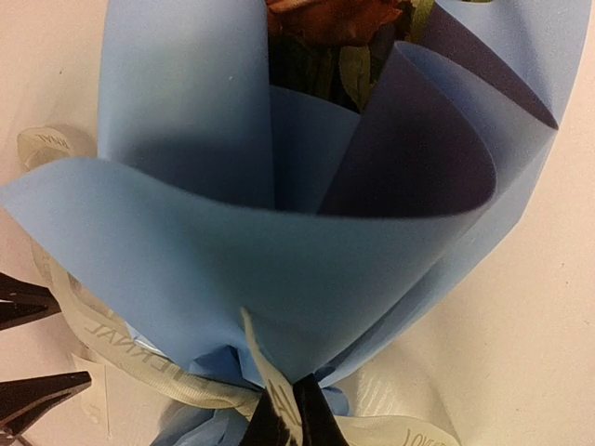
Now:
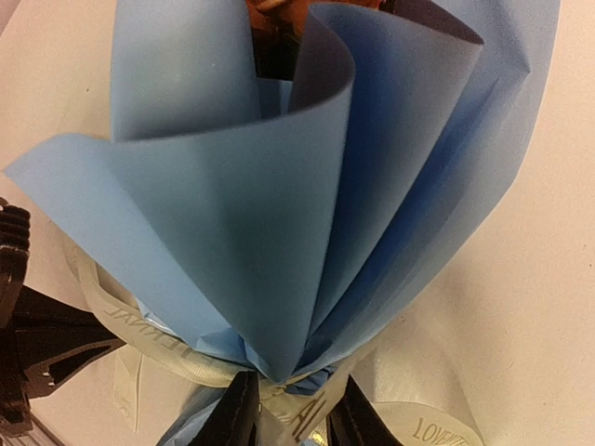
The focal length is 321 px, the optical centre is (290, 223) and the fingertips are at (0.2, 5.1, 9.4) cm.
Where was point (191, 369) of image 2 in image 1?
[185, 391]
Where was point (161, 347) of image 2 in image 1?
[151, 369]
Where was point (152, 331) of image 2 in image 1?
[140, 351]
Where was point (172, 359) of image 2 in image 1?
[163, 381]
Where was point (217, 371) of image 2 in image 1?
[212, 393]
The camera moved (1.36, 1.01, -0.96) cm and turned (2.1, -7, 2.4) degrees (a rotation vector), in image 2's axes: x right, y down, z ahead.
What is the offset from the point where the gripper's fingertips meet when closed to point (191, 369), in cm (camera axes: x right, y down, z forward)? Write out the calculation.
Match in image 1: (185, 391)
Lens distortion: too large to triangulate
Depth by eye ≈ 11.2 cm
Right of the camera ≈ -3.8 cm
Down from the camera ≈ 5.7 cm
Offset = (right, down, depth) − fingertips = (-3.8, 5.7, 11.2) − (0.2, 5.1, 9.4) = (-4.0, 0.6, 1.8) cm
Would the fingertips close on that exact spot? maybe
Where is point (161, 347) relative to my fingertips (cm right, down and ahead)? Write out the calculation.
Match in image 1: (151, 369)
Lens distortion: too large to triangulate
Depth by eye ≈ 11.7 cm
Right of the camera ≈ -5.3 cm
Down from the camera ≈ 5.0 cm
Offset = (right, down, depth) − fingertips = (-5.3, 5.0, 11.7) − (0.2, 5.1, 9.4) = (-5.5, -0.1, 2.3) cm
Would the fingertips close on that exact spot? no
